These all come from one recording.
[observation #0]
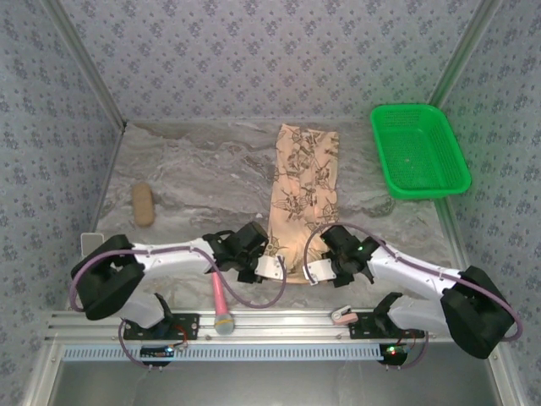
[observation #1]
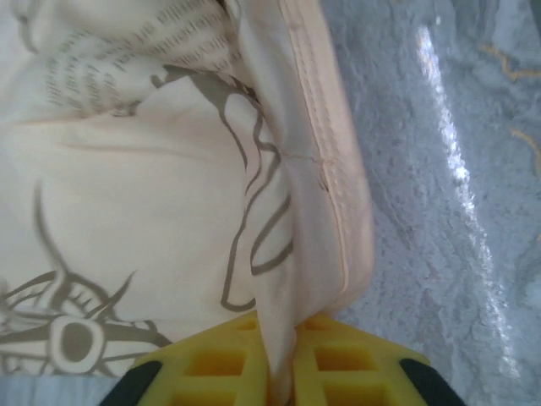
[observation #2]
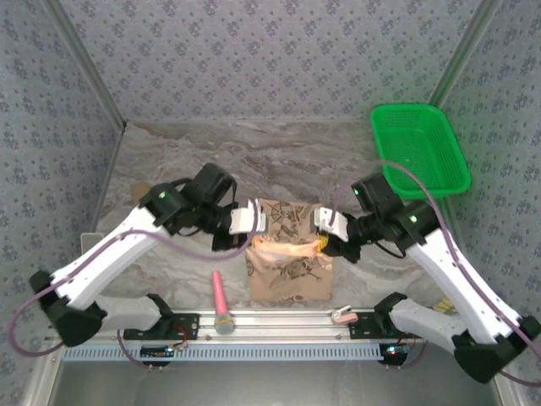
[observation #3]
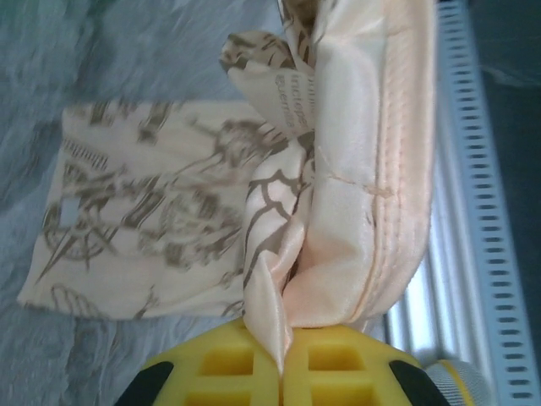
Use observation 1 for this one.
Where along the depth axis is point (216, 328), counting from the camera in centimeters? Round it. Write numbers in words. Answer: eight centimetres
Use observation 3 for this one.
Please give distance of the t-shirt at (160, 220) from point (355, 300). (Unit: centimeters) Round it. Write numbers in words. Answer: thirty centimetres
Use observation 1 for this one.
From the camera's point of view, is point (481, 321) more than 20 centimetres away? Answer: no
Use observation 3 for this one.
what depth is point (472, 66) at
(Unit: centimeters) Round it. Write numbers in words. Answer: thirty-seven centimetres
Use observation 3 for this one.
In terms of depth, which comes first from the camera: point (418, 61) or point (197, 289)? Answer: point (418, 61)
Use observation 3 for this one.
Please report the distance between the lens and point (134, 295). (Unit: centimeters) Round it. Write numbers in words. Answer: thirty-three centimetres
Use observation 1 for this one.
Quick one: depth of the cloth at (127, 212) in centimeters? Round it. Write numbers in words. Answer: eleven centimetres
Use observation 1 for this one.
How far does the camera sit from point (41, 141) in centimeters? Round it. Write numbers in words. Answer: eleven centimetres
